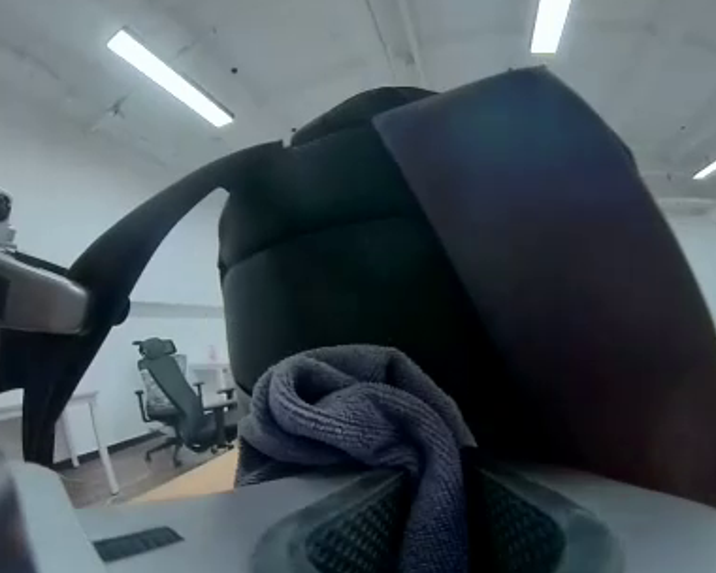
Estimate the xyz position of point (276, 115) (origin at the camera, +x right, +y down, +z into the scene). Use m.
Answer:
(-1.012, -1.925, 3.132)

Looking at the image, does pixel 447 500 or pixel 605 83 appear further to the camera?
pixel 605 83

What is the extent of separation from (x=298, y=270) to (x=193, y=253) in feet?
13.677

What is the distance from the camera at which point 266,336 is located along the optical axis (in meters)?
0.165

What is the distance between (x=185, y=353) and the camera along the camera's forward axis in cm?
346.2

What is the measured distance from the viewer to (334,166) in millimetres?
143

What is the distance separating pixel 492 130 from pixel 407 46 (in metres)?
3.114

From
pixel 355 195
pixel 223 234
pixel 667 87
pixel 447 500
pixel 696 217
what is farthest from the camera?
pixel 696 217

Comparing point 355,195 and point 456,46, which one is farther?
point 456,46

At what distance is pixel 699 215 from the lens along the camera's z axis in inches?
103.01

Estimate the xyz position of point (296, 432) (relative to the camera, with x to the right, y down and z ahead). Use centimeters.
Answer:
(-2.3, 4.9, 9.3)

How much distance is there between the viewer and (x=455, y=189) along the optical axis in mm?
108

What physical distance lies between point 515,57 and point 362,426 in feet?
11.920

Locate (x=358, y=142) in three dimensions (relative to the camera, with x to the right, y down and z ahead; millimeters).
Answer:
(-2, -72, 139)

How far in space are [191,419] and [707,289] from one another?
6.882m

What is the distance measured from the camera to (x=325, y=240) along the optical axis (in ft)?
0.464

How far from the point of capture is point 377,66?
7.882 ft

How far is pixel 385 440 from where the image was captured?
8.6 centimetres

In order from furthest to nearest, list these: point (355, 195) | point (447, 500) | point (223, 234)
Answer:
point (223, 234)
point (355, 195)
point (447, 500)

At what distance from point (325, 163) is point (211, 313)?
4.267 metres

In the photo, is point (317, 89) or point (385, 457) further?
point (317, 89)

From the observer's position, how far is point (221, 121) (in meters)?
2.364

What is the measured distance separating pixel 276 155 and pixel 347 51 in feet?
10.049
